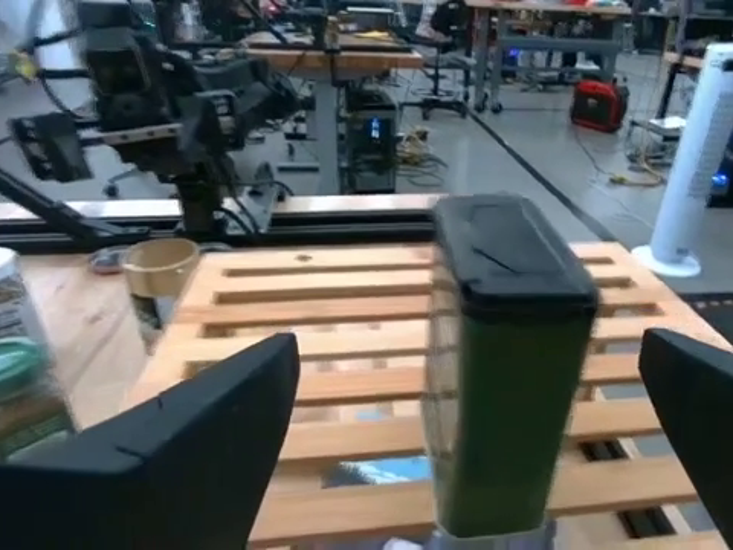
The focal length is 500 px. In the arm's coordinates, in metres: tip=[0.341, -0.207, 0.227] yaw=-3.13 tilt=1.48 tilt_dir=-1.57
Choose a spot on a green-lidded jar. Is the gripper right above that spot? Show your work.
Green-lidded jar: at (2, 379)
Where the gripper would land: (469, 356)
Gap right in the image ≈ -0.237 m
Gap up in the image ≈ 0.134 m, ignoring height (the point only appears below the landing spot because of the viewpoint)
Image right, in the arm's axes = (cos(yaw), sin(yaw)) = (cos(-3.13), sin(-3.13)) = (-1.000, -0.012)
Image up, in the arm's axes = (-sin(yaw), cos(yaw)) = (0.012, -1.000)
Move = gap right × image right + gap up × image up = -0.237 × (-1.000, -0.012) + 0.134 × (0.012, -1.000) = (0.239, -0.131) m
New position = tip + move = (0.341, -0.207) + (0.239, -0.131) = (0.580, -0.338) m
Distance to move = √(0.239² + (-0.131)²) = 0.273 m
Lined up (within 0.02 m)? 0.273 ≥ 0.02, so no
